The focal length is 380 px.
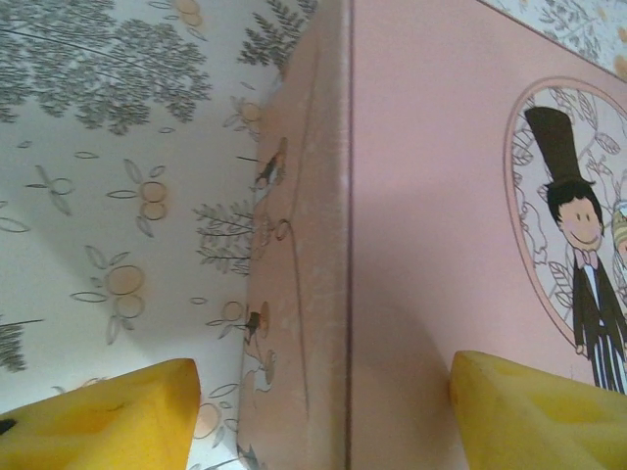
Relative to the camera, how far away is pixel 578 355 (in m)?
0.119

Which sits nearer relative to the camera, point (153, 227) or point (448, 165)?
point (448, 165)

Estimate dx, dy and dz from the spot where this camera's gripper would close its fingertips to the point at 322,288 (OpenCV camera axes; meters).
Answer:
(0.000, -0.021, 0.002)

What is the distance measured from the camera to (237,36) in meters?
0.191

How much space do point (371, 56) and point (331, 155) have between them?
3.3cm

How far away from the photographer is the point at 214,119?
0.573ft

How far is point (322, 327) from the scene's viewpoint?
0.093 m

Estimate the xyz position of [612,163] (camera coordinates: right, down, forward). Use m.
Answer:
(0.120, -0.030, 0.154)

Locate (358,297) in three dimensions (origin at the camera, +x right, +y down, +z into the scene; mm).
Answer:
(10, 14, 90)

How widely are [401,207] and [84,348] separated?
119mm

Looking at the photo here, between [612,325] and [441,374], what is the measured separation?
79 mm

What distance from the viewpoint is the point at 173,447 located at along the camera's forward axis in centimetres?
8.2

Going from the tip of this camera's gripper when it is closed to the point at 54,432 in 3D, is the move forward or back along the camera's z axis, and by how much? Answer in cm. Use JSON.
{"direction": "back", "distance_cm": 2.9}

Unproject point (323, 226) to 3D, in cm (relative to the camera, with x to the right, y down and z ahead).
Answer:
(0.2, -0.2, 10.1)

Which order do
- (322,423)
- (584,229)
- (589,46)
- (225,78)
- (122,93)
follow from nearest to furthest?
(322,423) → (584,229) → (122,93) → (225,78) → (589,46)

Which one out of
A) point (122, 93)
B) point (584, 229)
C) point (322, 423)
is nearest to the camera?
point (322, 423)

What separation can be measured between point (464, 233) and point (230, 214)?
10.0cm

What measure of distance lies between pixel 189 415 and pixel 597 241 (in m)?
0.146

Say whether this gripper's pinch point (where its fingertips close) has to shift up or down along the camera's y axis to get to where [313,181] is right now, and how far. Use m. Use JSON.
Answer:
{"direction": "up", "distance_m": 0.050}

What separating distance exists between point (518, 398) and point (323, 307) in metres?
0.045

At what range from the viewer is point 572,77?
0.501ft

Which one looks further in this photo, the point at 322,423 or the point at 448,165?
the point at 448,165

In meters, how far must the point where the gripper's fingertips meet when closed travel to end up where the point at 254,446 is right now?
0.056

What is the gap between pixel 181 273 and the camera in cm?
15.3

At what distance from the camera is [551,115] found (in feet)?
0.460

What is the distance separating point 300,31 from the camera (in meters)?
0.210
